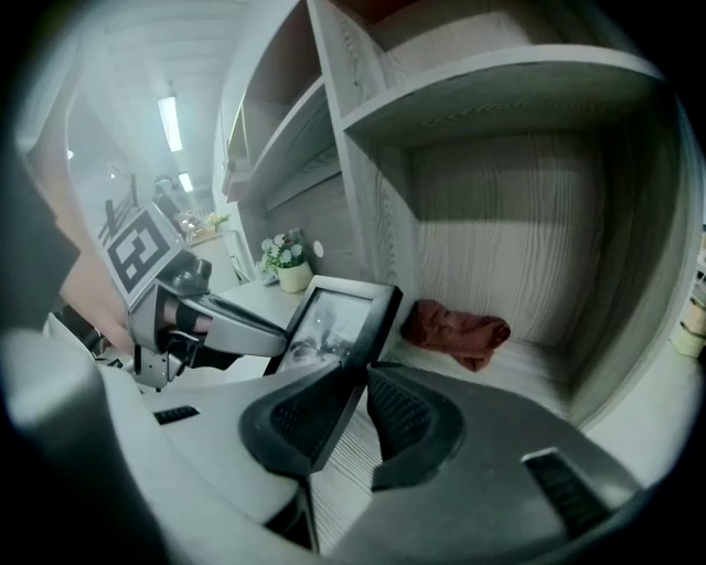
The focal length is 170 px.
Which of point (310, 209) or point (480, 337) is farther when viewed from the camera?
point (310, 209)

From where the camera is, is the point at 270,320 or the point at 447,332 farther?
the point at 270,320

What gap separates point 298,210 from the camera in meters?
0.475

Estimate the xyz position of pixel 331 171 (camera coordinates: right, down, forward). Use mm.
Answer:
(-45, -224, 310)

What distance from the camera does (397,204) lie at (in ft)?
0.629

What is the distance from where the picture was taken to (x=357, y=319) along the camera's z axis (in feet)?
0.422

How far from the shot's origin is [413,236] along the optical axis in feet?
0.749

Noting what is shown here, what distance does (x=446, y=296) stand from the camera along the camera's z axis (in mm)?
244

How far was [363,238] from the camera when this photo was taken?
0.159m

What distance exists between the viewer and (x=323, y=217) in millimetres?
403

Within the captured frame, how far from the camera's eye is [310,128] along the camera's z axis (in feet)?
0.633

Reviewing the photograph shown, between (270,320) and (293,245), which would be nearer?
(270,320)

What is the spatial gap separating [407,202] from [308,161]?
272 millimetres

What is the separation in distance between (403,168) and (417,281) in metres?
0.170

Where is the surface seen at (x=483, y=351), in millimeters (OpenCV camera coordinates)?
(160, 89, 163)

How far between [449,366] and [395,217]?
200 millimetres

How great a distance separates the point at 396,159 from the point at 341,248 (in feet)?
0.812

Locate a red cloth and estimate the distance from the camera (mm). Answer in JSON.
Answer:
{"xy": [457, 328], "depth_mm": 201}
